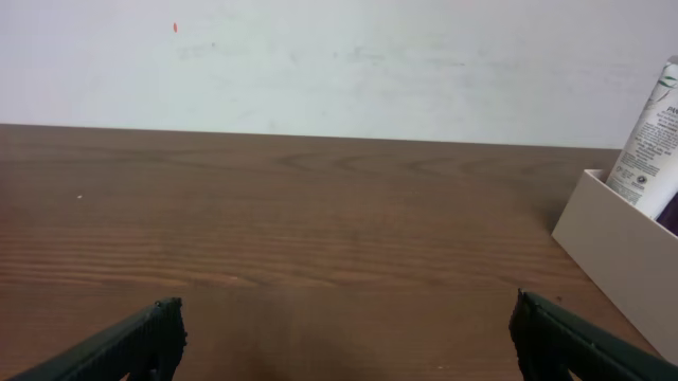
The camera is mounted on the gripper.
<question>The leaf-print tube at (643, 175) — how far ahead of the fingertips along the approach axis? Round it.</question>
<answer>9 in ahead.</answer>
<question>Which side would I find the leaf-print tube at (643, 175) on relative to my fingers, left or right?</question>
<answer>Right!</answer>
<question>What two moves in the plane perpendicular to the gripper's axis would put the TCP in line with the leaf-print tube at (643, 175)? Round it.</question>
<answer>Move 11 in to the right and 2 in down.</answer>
